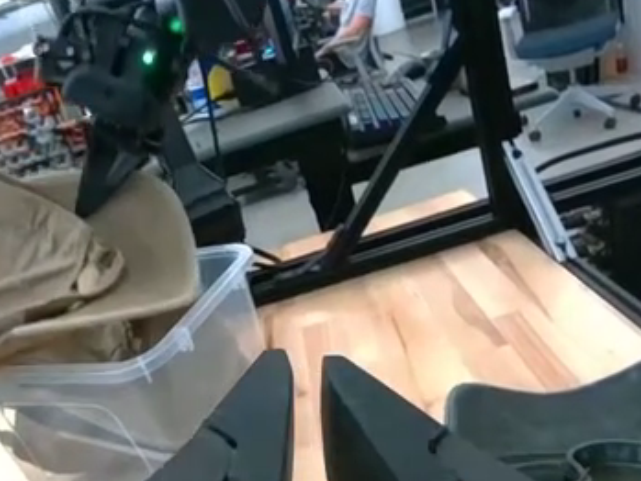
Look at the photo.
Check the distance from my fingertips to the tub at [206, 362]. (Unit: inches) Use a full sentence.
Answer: The tub at [206, 362] lies roughly 15.7 inches from the fingertips.
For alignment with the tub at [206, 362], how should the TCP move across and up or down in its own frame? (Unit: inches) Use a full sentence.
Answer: The alignment correction needed for the tub at [206, 362] in the gripper's own frame is 2.1 inches left and 7.2 inches down.
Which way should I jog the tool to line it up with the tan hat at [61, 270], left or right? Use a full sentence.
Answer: The lateral correction needed for the tan hat at [61, 270] is to the left.
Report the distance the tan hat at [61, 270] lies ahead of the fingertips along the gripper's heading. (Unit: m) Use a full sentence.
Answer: Measured along the approach axis, the fingertips are short of the tan hat at [61, 270] by 0.360 meters.
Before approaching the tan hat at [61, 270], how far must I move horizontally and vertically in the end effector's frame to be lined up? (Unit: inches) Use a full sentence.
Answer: The alignment correction needed for the tan hat at [61, 270] in the gripper's frame is 6.7 inches left and 4.2 inches down.
